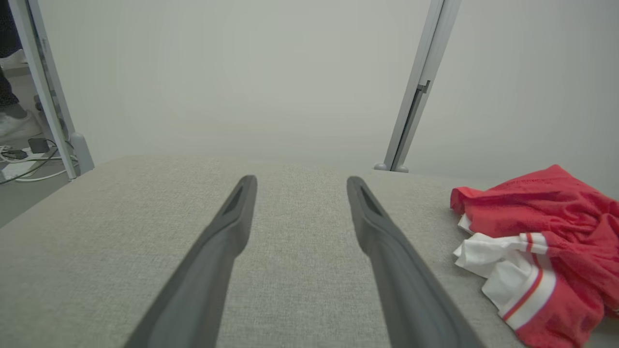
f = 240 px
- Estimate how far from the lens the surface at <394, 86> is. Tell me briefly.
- The surface at <394, 86> is at a depth of 63.8 centimeters.
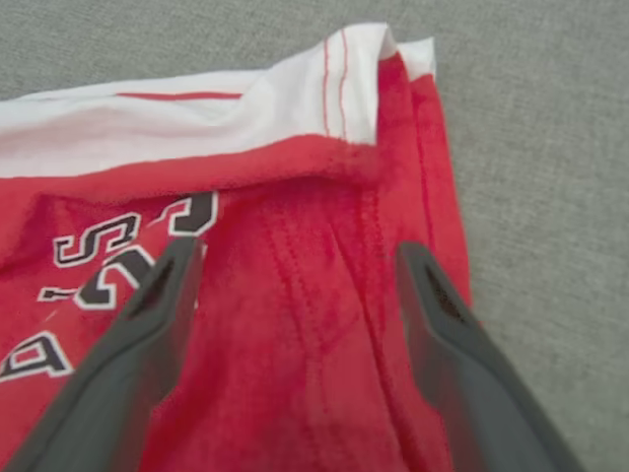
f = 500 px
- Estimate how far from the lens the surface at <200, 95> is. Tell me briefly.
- The surface at <200, 95> is at a depth of 13.7 centimeters.
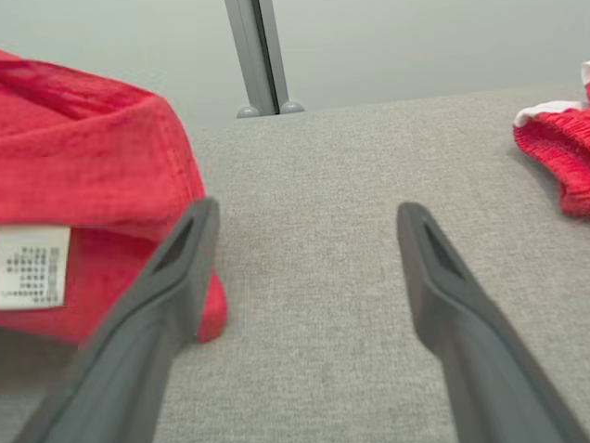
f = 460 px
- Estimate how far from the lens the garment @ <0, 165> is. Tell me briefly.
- The garment @ <0, 165> is at a depth of 16.9 centimeters.
